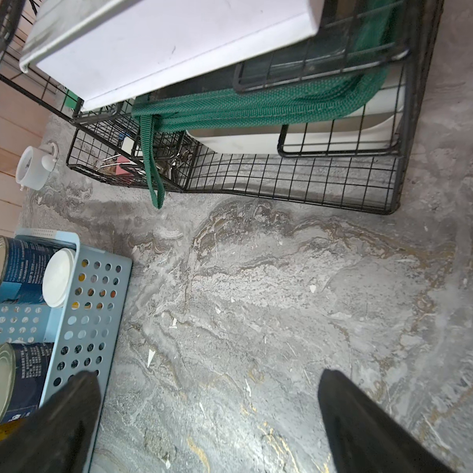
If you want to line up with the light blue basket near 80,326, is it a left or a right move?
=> Left
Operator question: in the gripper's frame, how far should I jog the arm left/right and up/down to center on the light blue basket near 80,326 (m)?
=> 0.15 m left, then 0.14 m down
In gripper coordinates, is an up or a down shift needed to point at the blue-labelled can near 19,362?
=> Down
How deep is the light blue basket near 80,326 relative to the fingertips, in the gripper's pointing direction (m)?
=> 0.16 m
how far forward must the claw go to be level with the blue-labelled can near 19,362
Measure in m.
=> 0.12 m
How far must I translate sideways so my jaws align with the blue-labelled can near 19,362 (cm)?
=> 20 cm left
